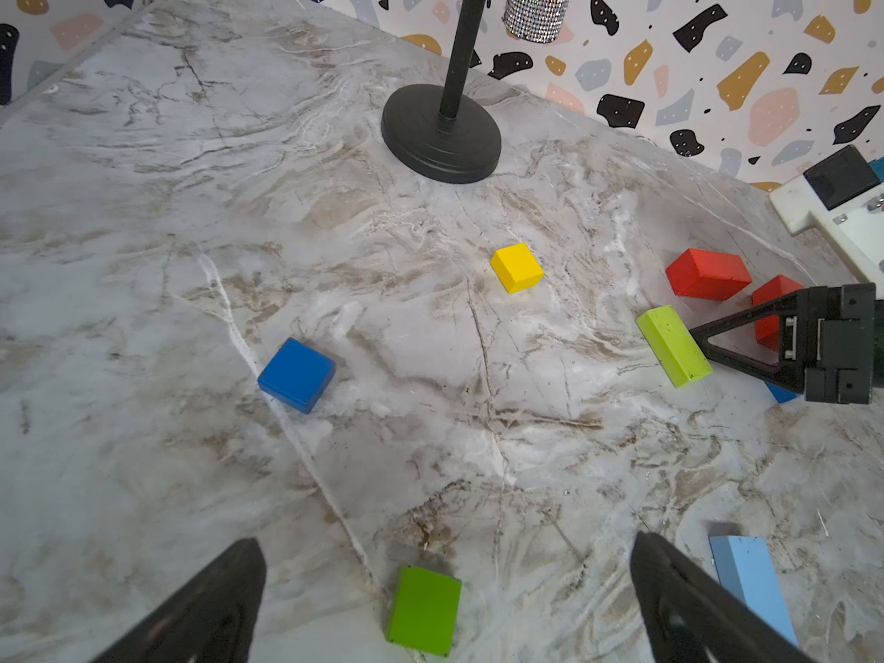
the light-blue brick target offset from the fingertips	right: 18 centimetres, down: 13 centimetres and forward: 8 centimetres
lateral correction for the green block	left
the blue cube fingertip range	15 centimetres
